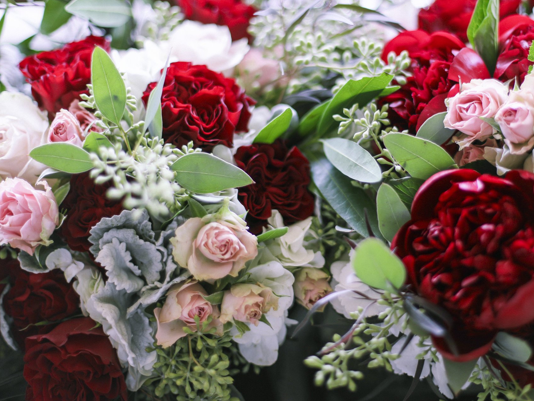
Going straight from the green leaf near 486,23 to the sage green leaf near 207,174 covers 7.1 in.
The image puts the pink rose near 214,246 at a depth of 13.7 in.
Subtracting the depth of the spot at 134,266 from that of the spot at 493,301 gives -2.3 in.
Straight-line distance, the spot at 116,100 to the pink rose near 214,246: 3.7 in.
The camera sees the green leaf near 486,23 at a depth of 15.4 in.
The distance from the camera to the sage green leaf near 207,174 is 13.7 in.
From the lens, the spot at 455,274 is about 12.2 in away.
